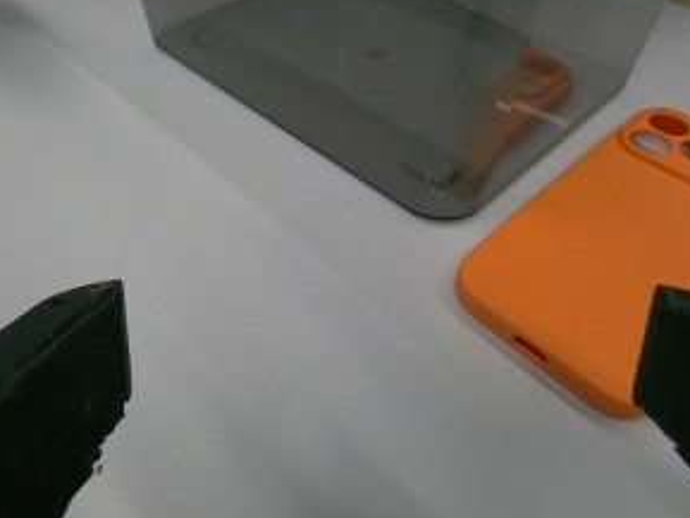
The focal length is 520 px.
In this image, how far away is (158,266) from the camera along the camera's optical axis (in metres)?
0.195

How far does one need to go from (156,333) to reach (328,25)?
0.729 ft

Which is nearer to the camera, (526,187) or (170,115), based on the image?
(526,187)

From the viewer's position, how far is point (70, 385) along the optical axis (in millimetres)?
69

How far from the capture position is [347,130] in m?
0.246

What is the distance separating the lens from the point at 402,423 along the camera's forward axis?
0.513 feet

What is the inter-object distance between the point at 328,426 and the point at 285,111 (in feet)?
0.525

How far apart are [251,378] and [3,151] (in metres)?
0.175

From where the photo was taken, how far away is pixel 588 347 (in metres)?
0.164

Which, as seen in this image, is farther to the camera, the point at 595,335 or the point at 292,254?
the point at 292,254

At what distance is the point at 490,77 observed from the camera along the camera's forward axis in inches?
10.82

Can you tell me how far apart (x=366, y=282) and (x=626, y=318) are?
0.087 m

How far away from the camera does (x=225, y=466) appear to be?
147mm

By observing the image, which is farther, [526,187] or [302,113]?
[302,113]

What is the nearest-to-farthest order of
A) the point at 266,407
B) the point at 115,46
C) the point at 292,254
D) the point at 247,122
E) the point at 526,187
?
1. the point at 266,407
2. the point at 292,254
3. the point at 526,187
4. the point at 247,122
5. the point at 115,46

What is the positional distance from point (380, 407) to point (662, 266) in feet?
0.369

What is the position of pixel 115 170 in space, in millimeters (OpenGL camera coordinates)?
(-103, 40, -229)

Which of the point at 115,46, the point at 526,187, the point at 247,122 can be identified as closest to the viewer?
the point at 526,187

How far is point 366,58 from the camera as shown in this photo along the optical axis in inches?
11.30

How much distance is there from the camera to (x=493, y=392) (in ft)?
0.535

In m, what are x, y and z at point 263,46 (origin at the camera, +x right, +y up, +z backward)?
(-0.047, 0.122, -0.295)

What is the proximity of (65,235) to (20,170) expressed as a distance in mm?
53

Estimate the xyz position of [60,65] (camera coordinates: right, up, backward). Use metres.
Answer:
(-0.161, 0.110, -0.287)
